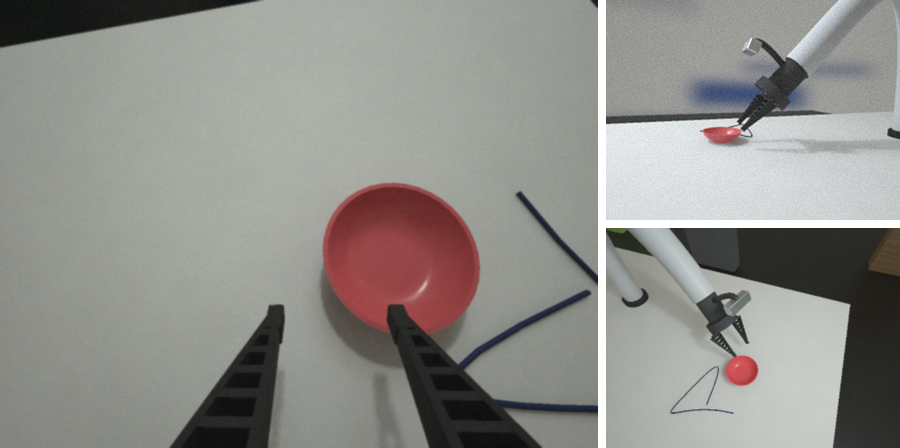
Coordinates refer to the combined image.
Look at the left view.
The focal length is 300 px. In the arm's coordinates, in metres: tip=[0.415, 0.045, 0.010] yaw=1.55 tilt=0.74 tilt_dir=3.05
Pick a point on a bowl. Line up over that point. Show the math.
Bowl: pixel (401, 255)
Where the gripper would land, going straight down: (326, 317)
Gap right in the image ≈ 0.050 m
Gap up in the image ≈ 0.039 m
Image right, in the arm's axes = (cos(yaw), sin(yaw)) = (cos(1.55), sin(1.55)) = (0.021, 1.000)
Image up, in the arm's axes = (-sin(yaw), cos(yaw)) = (-1.000, 0.021)
Move = gap right * image right + gap up * image up = 0.050 * (0.021, 1.000) + 0.039 * (-1.000, 0.021) = (-0.038, 0.051) m
Goal = tip + move = (0.415, 0.045) + (-0.038, 0.051) = (0.377, 0.096) m
Distance to move = sqrt((-0.038)^2 + 0.051^2) = 0.064 m
Lined up before the move (within 0.02 m)? 0.064 >= 0.02, so no
